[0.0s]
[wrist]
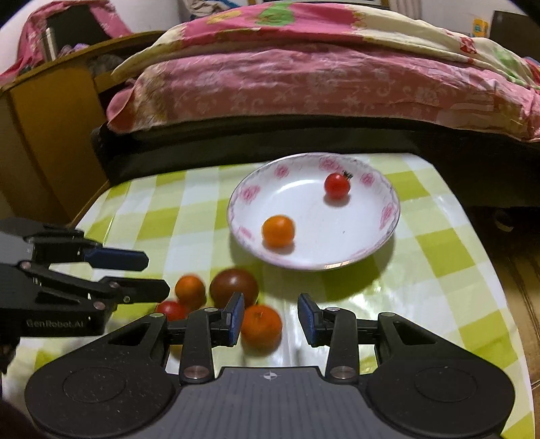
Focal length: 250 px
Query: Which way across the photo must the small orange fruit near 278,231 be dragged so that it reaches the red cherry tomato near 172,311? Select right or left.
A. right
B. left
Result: B
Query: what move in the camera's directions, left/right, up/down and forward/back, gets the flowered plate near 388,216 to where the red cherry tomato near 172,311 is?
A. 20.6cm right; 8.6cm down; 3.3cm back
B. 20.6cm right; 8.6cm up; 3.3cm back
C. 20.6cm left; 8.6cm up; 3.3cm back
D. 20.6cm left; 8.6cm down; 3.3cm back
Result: D
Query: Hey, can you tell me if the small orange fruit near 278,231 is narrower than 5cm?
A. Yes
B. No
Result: A
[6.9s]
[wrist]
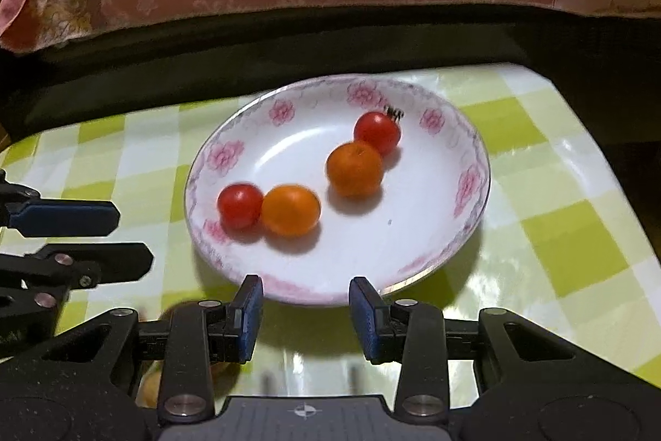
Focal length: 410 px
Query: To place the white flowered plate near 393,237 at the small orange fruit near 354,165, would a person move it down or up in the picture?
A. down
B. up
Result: B
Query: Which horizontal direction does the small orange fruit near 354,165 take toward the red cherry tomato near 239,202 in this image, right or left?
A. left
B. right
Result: A
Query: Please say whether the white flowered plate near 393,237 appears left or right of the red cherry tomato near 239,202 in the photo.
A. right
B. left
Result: A
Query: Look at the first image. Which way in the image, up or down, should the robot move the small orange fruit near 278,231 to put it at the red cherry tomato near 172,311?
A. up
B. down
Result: B
